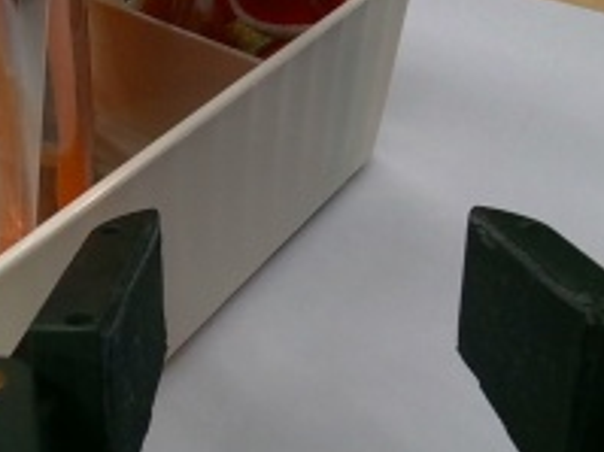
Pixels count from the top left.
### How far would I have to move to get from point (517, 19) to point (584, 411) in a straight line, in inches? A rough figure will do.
13 inches

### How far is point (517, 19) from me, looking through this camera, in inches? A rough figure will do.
15 inches

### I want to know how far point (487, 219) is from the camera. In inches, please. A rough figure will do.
4 inches

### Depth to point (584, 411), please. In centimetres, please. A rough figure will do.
8 centimetres

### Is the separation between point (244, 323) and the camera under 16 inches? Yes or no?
Yes

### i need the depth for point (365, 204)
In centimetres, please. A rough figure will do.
26 centimetres

